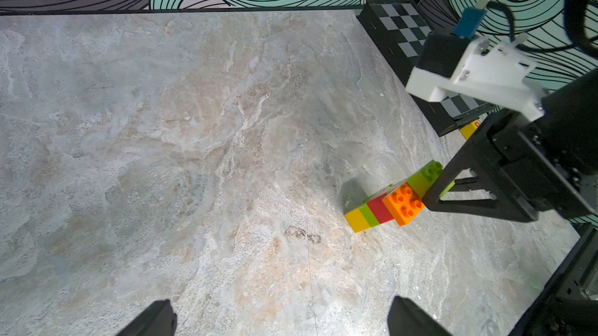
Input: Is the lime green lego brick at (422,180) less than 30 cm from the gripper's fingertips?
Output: Yes.
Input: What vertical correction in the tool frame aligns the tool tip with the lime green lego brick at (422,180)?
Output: 3.1 cm down.
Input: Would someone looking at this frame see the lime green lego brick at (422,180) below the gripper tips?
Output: No.
